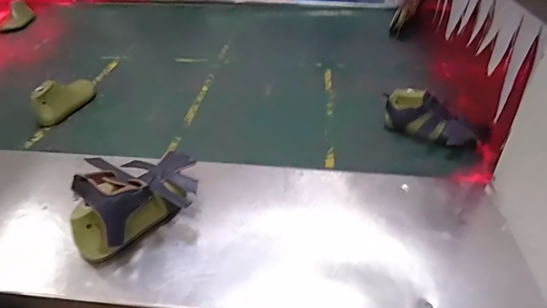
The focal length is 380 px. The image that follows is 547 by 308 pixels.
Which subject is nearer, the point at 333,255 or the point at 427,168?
the point at 333,255

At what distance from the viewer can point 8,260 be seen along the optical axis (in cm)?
46.5

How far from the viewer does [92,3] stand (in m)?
1.522

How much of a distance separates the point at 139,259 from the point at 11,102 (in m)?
0.550

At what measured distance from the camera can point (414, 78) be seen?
3.208 feet

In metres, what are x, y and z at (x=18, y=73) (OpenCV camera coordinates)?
(-0.593, -0.187, 0.894)

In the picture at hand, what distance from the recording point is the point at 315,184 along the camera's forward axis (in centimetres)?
55.8

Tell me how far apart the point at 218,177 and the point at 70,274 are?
220 mm

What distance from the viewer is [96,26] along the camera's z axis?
1.368 metres

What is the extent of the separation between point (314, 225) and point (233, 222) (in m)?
0.108

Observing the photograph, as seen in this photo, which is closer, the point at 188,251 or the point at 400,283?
the point at 400,283

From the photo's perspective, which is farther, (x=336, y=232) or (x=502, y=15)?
(x=502, y=15)

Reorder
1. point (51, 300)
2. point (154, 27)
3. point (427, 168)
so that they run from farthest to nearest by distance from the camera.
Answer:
point (154, 27)
point (427, 168)
point (51, 300)

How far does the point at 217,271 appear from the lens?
45.4cm

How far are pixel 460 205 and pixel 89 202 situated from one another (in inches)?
18.37

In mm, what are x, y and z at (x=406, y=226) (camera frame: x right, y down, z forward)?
(170, 92, 492)

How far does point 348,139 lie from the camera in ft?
2.218

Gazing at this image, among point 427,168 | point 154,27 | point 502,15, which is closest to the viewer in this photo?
point 502,15

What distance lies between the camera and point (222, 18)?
1.314 meters

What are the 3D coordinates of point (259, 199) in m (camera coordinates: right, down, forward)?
(-0.020, 0.066, 0.551)

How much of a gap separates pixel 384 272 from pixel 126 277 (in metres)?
0.298

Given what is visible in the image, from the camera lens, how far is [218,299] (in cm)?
42.0

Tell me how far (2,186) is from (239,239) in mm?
369
